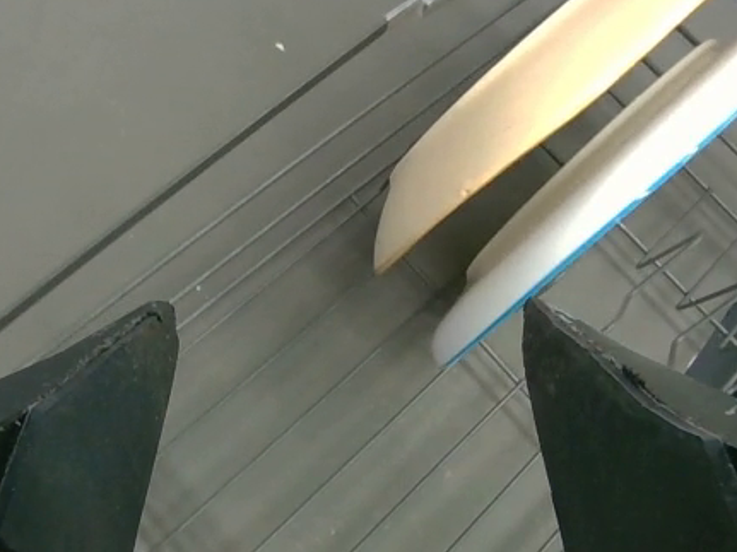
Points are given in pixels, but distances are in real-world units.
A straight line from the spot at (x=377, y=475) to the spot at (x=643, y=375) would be 0.26 m long.
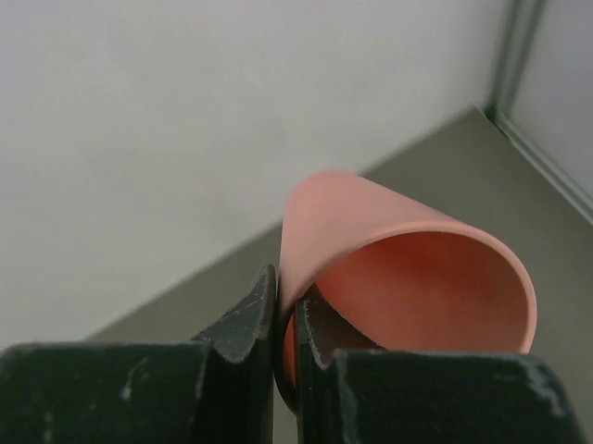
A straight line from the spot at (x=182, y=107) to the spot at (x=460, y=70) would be 0.37 m long.
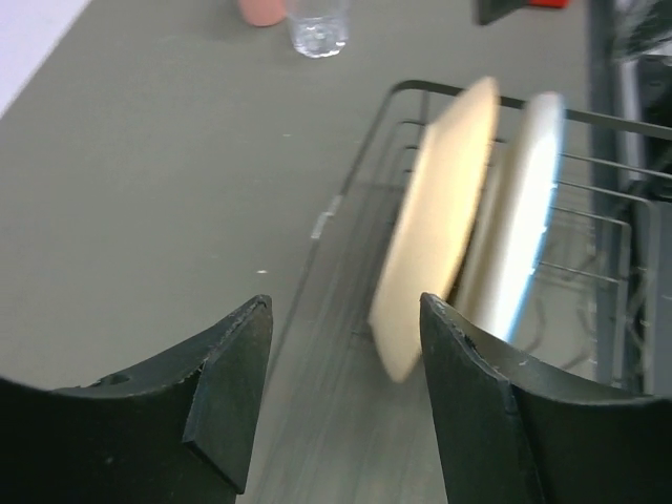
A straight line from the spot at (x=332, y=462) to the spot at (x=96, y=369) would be 0.22 m long.
